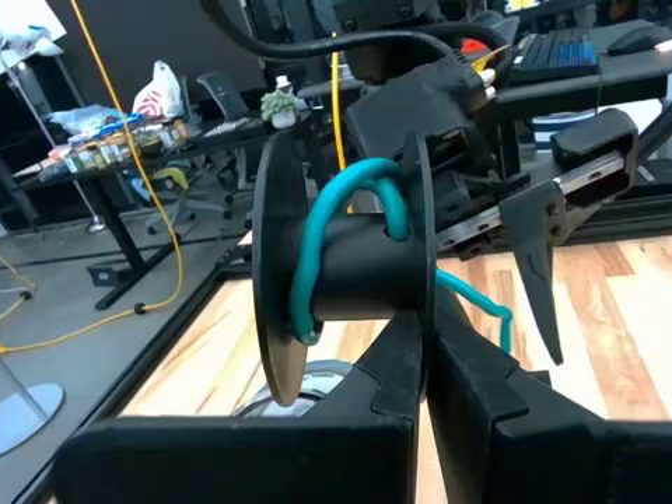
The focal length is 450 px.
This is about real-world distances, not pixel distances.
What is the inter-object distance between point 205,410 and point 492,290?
34.8 cm

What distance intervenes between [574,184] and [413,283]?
15.5 cm

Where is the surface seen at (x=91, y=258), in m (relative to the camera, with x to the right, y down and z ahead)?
(-1.843, 0.049, 3.586)

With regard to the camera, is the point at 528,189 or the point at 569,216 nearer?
the point at 528,189

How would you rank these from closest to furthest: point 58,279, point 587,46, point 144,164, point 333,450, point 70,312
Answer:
1. point 333,450
2. point 587,46
3. point 144,164
4. point 70,312
5. point 58,279

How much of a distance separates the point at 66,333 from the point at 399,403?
2.994m

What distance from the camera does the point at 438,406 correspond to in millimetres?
88

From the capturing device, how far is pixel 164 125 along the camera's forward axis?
7.391ft

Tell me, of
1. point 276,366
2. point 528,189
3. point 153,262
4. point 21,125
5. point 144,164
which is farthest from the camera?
point 21,125

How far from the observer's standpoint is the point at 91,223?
14.341 ft

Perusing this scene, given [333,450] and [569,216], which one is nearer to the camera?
[333,450]

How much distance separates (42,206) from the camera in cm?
447.2

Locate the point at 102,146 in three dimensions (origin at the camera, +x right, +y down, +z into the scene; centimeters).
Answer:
(-106.0, -48.3, 216.1)

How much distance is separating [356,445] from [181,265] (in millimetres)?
3121

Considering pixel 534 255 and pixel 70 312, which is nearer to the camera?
pixel 534 255

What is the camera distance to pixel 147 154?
2.148m

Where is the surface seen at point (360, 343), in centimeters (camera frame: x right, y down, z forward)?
(2.9, 10.3, 51.1)

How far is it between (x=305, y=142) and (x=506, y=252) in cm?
181.2

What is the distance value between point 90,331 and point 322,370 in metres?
2.565

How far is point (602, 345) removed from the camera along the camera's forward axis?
407 mm

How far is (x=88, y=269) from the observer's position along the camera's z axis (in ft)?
10.306

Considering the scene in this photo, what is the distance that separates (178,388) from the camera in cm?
53.2

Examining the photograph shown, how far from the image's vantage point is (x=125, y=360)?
2.192 m
